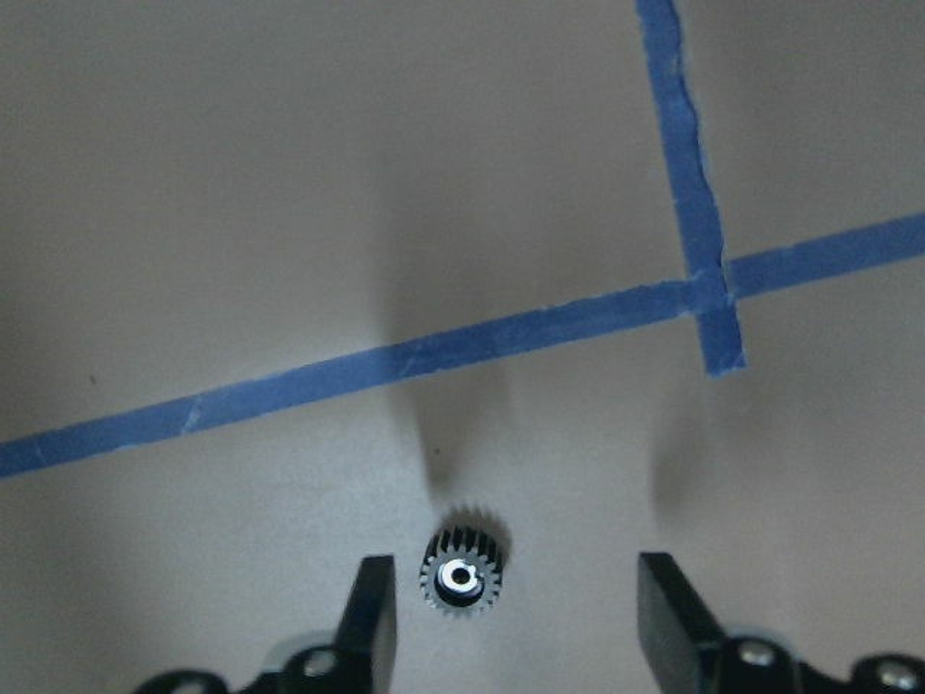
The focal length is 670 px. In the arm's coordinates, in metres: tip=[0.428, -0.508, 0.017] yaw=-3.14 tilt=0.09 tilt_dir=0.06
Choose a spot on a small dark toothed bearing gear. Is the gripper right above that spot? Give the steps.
Small dark toothed bearing gear: at (464, 563)
Spot straight below the gripper: (516, 549)
Error right in the image: about -0.014 m
Error up in the image: about -0.002 m
Image right, in the arm's axes = (cos(yaw), sin(yaw)) = (cos(-3.14), sin(-3.14)) = (-1.000, -0.002)
Image up, in the arm's axes = (-sin(yaw), cos(yaw)) = (0.002, -1.000)
Move = error right * image right + error up * image up = -0.014 * (-1.000, -0.002) + (-0.002) * (0.002, -1.000) = (0.014, 0.002) m
New position = tip + move = (0.428, -0.508) + (0.014, 0.002) = (0.442, -0.506) m
Distance to move = sqrt(0.014^2 + 0.002^2) = 0.014 m
Lined up (within 0.02 m)? 0.014 < 0.02, so yes
